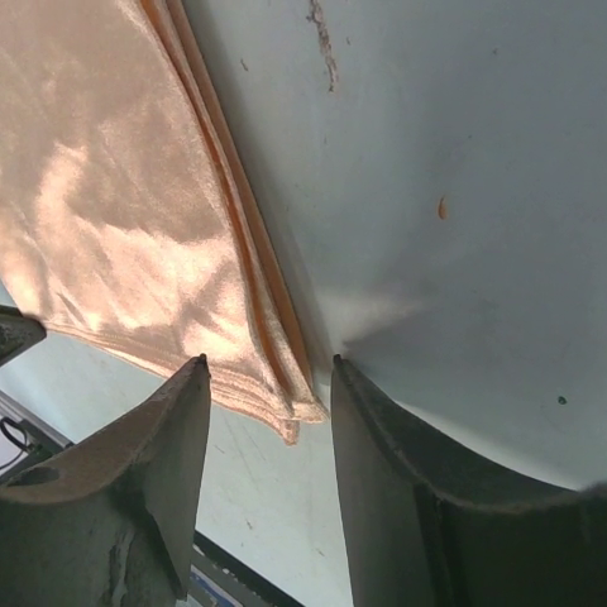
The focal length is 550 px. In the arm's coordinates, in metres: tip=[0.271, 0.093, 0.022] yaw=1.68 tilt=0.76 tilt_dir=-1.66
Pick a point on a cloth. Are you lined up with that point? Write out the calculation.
Cloth: pixel (48, 95)
Spot straight below the gripper: (289, 349)
Error right in the picture ≈ -0.106 m
Error up in the picture ≈ 0.043 m
Picture right, in the arm's axes = (cos(yaw), sin(yaw)) = (cos(1.68), sin(1.68)) = (-0.109, 0.994)
Picture up, in the arm's axes = (-sin(yaw), cos(yaw)) = (-0.994, -0.109)
Move = error right × picture right + error up × picture up = -0.106 × (-0.109, 0.994) + 0.043 × (-0.994, -0.109) = (-0.031, -0.110) m
New position = tip + move = (0.271, 0.093) + (-0.031, -0.110) = (0.240, -0.017) m
Length of the move = √((-0.031)² + (-0.110)²) = 0.114 m
Lined up (within 0.02 m)? 0.114 ≥ 0.02, so no
